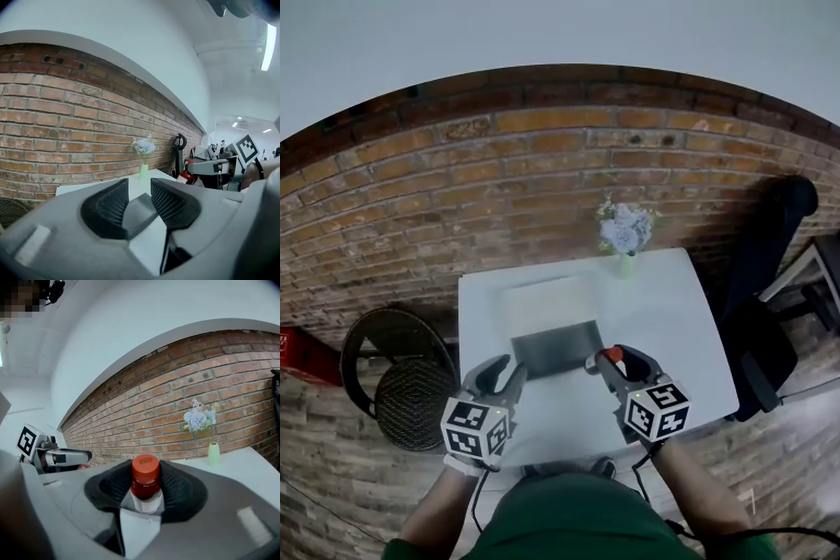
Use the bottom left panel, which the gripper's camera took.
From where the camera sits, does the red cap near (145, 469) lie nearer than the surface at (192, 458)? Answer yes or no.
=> yes
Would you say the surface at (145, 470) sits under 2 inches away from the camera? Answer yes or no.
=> no
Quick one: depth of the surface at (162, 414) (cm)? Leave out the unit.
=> 48.0
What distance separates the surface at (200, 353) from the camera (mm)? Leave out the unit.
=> 309
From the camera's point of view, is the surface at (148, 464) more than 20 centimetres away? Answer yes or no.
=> no
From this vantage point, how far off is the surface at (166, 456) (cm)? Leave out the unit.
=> 50.9
